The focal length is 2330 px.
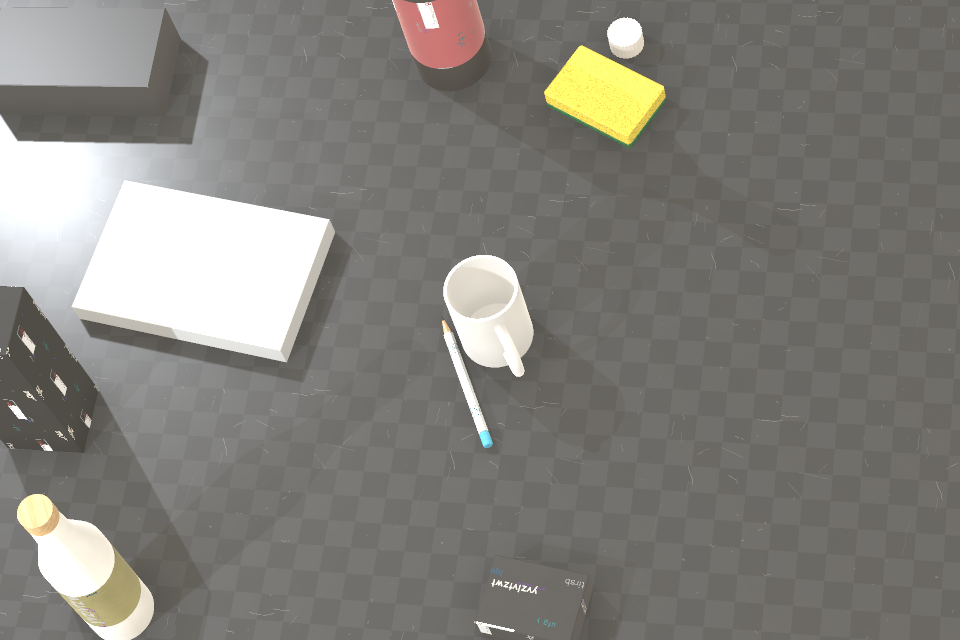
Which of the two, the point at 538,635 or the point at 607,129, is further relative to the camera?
the point at 607,129

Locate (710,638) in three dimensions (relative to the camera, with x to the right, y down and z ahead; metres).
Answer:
(0.195, 0.270, 1.972)

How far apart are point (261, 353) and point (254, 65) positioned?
0.330 m

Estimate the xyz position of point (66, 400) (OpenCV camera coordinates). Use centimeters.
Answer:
(-37.5, 7.3, 211.0)

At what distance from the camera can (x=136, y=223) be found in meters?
2.233

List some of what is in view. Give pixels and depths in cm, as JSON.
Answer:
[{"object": "cap", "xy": [625, 38], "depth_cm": 224.1}, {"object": "pencil", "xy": [467, 386], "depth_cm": 211.2}]

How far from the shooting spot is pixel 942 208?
212.2 centimetres

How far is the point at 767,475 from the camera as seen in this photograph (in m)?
2.031

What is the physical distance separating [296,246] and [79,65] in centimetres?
30.5

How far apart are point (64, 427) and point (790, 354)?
658 millimetres

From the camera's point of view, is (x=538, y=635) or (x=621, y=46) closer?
(x=538, y=635)

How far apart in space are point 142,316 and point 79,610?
31.5cm

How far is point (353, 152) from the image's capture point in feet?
7.413

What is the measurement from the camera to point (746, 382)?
207.6 centimetres

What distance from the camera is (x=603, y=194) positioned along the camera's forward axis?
7.185ft

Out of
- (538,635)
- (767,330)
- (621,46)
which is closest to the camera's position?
(538,635)

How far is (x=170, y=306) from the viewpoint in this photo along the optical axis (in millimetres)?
2184

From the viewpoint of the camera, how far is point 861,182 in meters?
2.149
